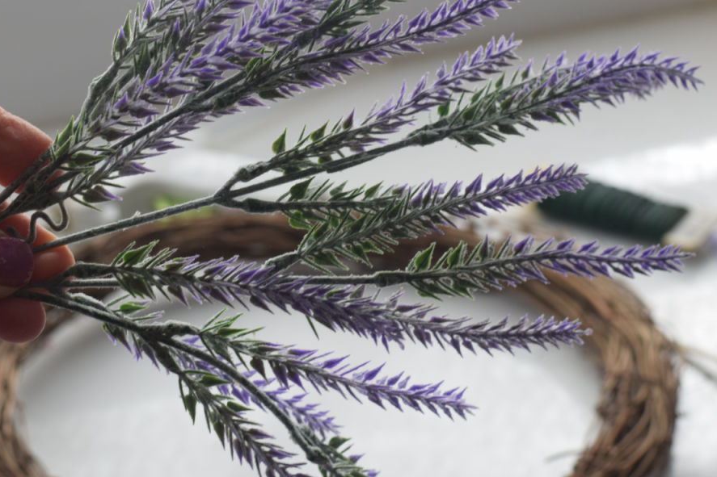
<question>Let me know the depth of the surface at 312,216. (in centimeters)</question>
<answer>~34.2cm</answer>
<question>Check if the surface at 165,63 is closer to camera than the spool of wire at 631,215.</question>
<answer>yep</answer>
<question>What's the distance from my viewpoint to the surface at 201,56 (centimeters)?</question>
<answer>~33.0cm</answer>
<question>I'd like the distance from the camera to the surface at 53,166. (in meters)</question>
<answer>~0.351m</answer>
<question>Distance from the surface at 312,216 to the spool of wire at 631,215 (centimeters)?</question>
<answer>~47.5cm</answer>
